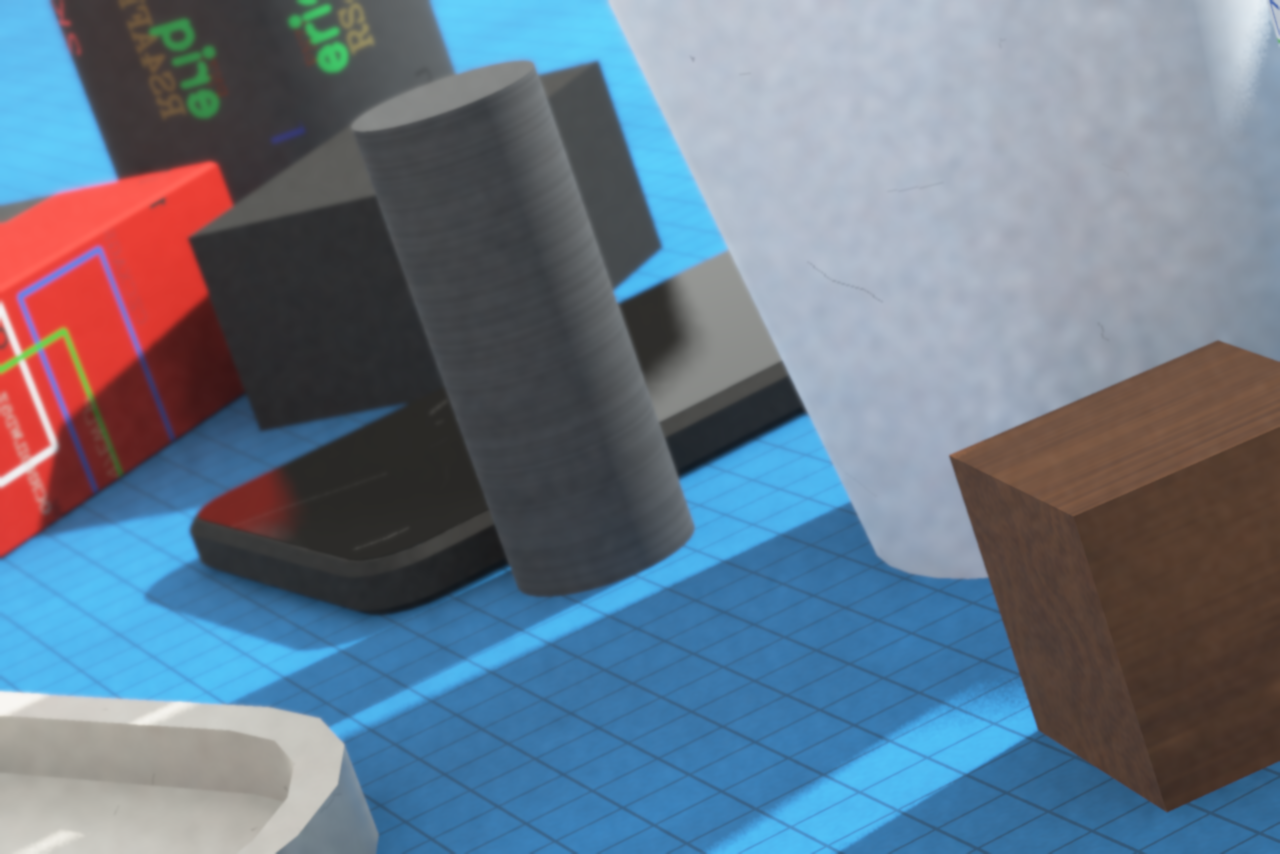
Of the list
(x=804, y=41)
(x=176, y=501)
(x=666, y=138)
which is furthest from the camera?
(x=666, y=138)

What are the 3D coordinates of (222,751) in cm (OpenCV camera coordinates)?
(-5.0, 3.9, 44.4)

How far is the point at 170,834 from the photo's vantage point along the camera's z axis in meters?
0.440

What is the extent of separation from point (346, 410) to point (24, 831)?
0.164 metres

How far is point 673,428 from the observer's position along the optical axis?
516 mm

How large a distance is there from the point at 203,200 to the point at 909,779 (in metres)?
0.284

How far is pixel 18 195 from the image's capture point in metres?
0.924

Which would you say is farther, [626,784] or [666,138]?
[666,138]

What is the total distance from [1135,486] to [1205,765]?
0.029m

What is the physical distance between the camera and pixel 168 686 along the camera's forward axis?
19.88 inches

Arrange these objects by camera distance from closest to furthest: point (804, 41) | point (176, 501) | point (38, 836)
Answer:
1. point (804, 41)
2. point (38, 836)
3. point (176, 501)

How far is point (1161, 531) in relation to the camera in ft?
1.169

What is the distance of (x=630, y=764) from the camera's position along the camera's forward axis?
0.421m

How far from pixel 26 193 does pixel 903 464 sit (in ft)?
1.711

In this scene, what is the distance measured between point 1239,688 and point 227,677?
0.588ft

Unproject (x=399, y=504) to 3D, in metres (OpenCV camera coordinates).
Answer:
(-0.034, 0.011, 0.521)

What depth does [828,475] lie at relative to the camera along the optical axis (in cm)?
49.7

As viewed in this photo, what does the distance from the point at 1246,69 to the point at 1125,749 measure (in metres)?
0.095

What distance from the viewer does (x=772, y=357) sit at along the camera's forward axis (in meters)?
0.529

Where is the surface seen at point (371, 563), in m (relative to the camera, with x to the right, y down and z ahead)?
(-0.036, 0.018, 0.500)

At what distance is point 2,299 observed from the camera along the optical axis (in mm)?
602

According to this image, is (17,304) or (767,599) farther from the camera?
(17,304)

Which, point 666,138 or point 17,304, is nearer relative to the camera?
point 17,304
